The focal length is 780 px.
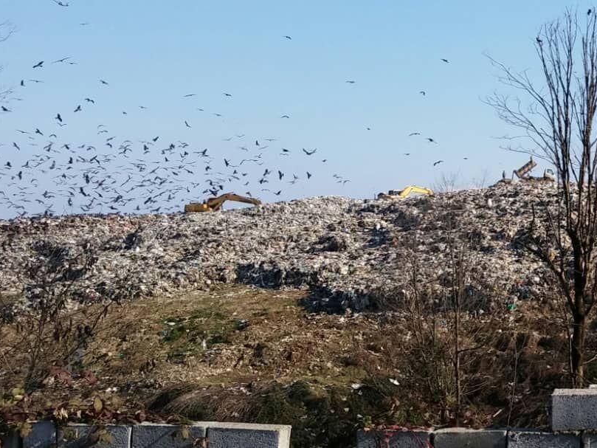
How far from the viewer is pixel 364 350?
8.83 meters

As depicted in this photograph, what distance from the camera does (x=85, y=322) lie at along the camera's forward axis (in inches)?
392

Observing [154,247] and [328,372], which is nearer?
[328,372]

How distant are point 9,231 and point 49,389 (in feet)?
44.6

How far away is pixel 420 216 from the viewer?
43.2ft

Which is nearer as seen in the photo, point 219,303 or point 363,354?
point 363,354

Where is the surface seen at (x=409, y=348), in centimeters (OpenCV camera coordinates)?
(97, 109, 682)

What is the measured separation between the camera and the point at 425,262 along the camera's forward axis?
9.81 m

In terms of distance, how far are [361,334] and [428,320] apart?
283 centimetres

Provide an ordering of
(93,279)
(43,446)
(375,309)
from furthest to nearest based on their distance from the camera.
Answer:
(93,279)
(375,309)
(43,446)

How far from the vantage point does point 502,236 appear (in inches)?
495

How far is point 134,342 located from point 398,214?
735 centimetres

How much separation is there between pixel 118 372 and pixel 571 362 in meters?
5.31

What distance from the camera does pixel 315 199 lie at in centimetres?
1867

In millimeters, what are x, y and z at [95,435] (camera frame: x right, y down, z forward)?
(-947, 985, 3653)

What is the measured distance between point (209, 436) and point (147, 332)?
269 inches

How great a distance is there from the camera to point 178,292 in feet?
39.9

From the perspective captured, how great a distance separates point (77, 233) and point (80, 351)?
33.3 feet

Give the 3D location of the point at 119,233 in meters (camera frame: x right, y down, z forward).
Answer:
(-4.01, 0.22, 17.51)

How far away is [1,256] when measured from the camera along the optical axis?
1563cm

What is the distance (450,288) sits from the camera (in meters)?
7.07

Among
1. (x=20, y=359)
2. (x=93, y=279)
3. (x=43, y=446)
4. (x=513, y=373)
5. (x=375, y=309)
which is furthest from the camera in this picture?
(x=93, y=279)

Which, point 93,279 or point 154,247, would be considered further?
point 154,247
